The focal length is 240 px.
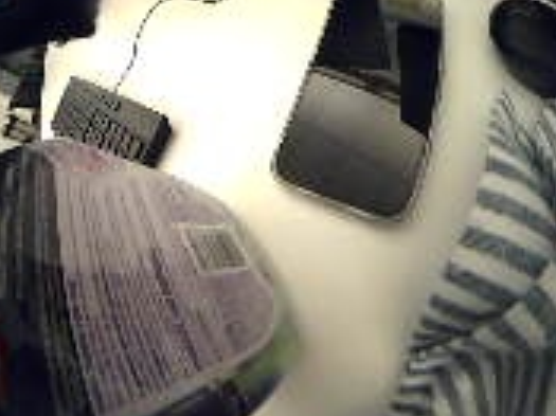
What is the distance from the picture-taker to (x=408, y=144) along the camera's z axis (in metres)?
0.116

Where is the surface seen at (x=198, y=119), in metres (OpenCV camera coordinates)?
(-0.062, -0.071, 0.174)

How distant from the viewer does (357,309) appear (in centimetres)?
12.1

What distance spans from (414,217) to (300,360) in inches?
3.94

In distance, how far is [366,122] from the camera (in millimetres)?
124

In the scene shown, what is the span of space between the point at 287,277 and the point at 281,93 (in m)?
0.116

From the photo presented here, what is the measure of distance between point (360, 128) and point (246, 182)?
0.248 feet

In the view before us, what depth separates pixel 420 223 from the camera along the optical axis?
11.4 cm

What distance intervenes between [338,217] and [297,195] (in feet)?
0.087

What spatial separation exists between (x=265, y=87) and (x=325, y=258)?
119 millimetres

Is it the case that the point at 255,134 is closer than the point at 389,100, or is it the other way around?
the point at 389,100

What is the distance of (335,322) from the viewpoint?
0.125 metres

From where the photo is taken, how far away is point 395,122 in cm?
11.9

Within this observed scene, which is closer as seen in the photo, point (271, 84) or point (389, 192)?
point (389, 192)

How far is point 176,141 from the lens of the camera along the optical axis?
180 mm

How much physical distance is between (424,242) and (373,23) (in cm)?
13.5

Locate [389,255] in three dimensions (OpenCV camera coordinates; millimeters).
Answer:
(57, 24, 118)

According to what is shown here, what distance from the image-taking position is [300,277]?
0.439ft

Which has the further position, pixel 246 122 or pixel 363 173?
pixel 246 122

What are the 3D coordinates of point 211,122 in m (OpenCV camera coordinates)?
(-0.049, -0.065, 0.169)

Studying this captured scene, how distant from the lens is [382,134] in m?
0.120
